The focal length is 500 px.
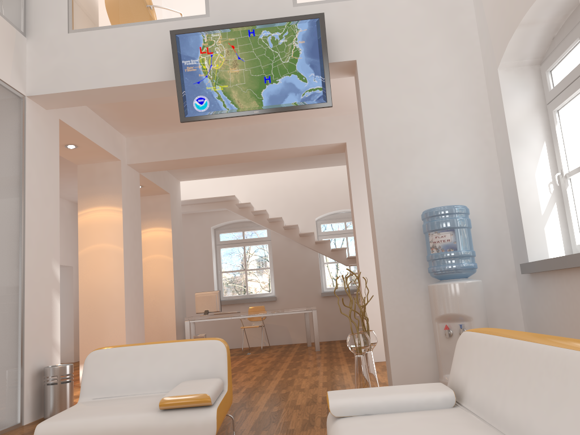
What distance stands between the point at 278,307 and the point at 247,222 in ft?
6.74

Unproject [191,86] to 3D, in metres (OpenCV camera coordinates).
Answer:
(-0.89, -1.18, 4.55)

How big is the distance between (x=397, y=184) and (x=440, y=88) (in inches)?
38.2

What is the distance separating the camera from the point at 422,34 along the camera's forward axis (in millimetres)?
4612

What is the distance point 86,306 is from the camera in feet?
22.0

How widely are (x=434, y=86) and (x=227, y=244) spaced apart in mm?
7480

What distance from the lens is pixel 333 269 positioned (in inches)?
502

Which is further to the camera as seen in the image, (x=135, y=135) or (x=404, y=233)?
(x=135, y=135)

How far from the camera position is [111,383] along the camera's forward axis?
3.11m

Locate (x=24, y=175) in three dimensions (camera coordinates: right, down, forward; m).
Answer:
(-2.47, -0.39, 4.66)

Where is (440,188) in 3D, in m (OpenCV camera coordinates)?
(1.31, -0.25, 4.37)

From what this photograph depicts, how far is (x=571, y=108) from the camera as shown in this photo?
4092 mm

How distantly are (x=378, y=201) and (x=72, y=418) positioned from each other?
287cm

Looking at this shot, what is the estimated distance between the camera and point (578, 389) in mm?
1283

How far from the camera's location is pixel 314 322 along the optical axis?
8.62 m

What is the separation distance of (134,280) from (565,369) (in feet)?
21.2

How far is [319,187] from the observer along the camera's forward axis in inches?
433

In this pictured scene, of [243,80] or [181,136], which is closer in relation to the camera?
[243,80]

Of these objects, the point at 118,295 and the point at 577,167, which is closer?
the point at 577,167

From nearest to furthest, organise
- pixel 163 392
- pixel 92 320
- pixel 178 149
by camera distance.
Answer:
1. pixel 163 392
2. pixel 92 320
3. pixel 178 149

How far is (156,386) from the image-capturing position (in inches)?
122

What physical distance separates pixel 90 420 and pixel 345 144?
535 cm

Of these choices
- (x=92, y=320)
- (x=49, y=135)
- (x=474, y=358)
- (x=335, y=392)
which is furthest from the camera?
(x=92, y=320)
